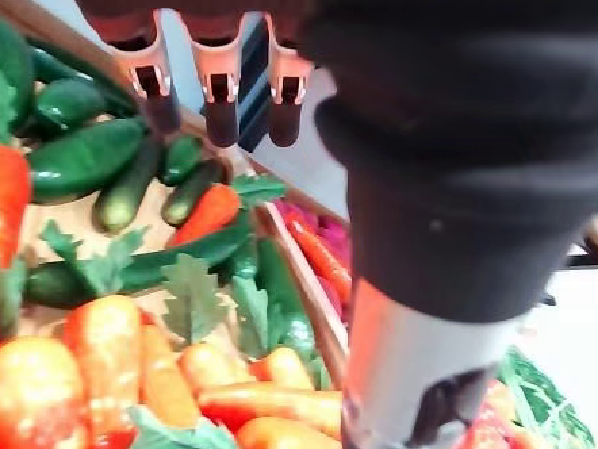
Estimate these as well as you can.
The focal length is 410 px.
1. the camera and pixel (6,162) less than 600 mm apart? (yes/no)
yes
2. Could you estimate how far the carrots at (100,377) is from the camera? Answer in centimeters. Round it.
19 cm
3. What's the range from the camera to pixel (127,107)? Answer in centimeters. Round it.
44 cm
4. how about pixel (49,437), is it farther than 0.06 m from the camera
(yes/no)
yes
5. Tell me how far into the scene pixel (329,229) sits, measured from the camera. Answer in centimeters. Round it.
64 cm
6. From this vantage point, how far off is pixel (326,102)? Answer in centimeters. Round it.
7 cm
